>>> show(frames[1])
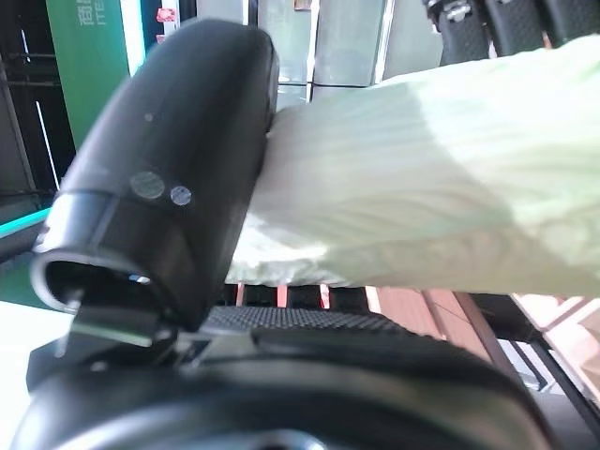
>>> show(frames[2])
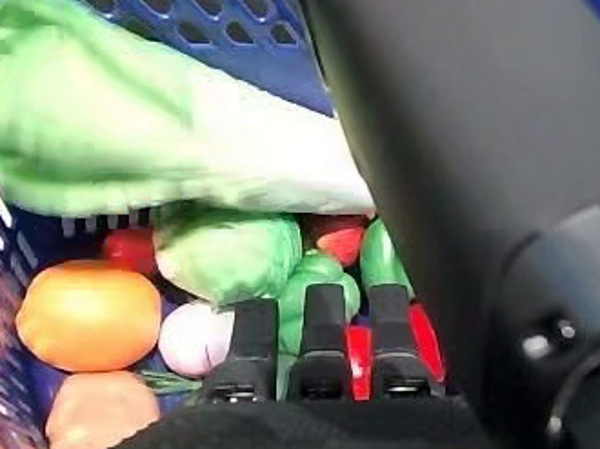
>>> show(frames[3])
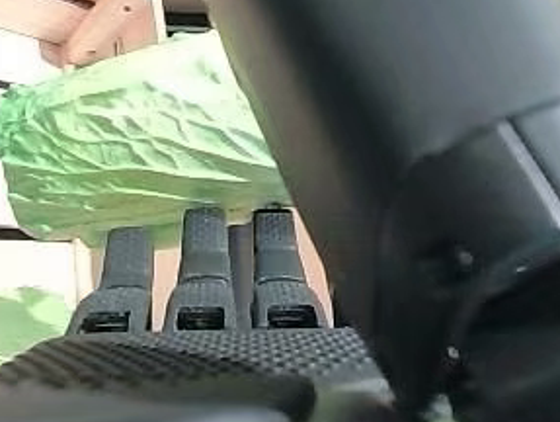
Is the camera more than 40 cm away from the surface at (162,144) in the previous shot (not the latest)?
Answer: no
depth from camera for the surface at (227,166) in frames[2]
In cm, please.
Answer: 32
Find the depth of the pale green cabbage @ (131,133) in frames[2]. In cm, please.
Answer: 28
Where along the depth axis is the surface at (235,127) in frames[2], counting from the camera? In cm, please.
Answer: 32
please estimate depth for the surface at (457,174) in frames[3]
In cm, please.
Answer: 5
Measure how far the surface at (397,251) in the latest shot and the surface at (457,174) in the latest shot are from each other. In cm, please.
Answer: 1
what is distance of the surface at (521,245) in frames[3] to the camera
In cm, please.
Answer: 5
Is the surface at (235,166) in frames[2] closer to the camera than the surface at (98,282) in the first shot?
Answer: no
